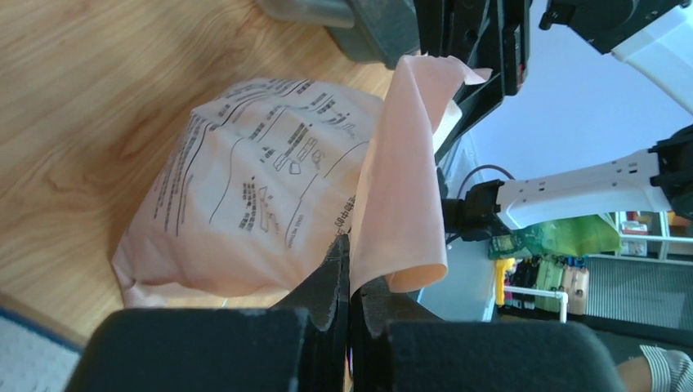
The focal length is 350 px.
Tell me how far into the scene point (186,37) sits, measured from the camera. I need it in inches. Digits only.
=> 11.2
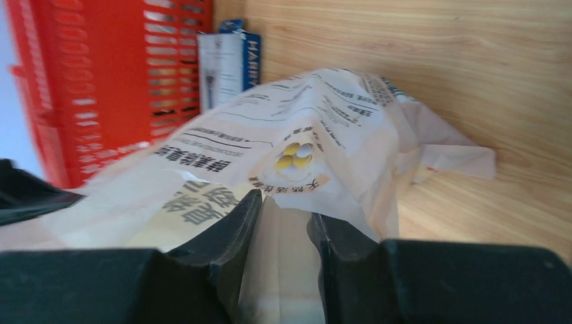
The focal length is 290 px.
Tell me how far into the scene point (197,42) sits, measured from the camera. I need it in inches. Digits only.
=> 17.9
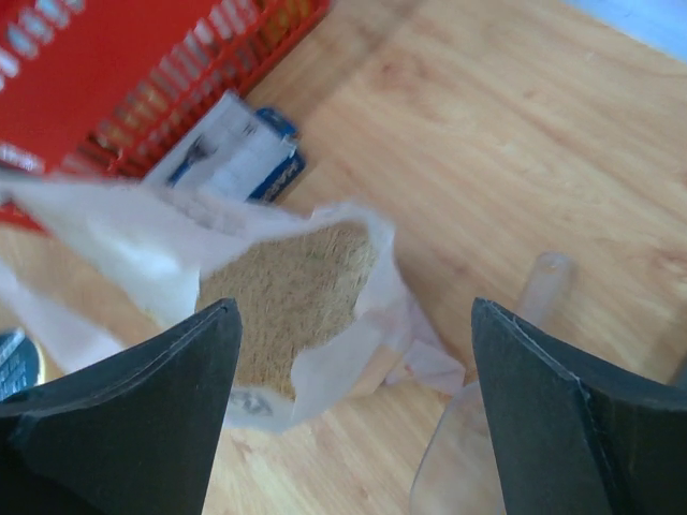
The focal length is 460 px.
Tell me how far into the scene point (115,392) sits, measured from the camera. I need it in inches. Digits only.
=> 3.1
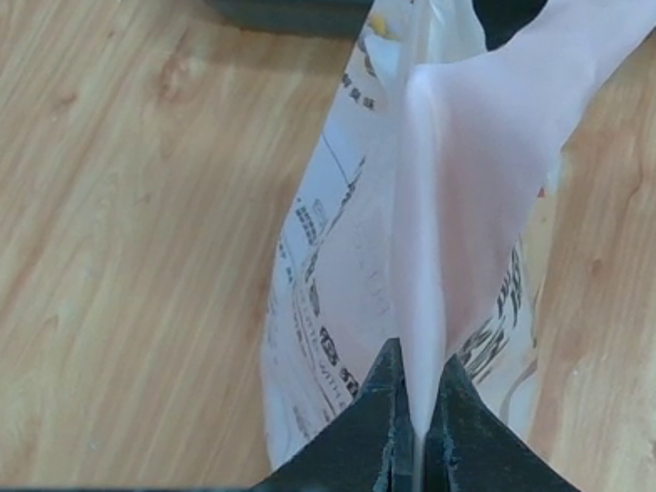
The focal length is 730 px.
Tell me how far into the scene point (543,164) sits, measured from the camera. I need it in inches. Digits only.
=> 4.2
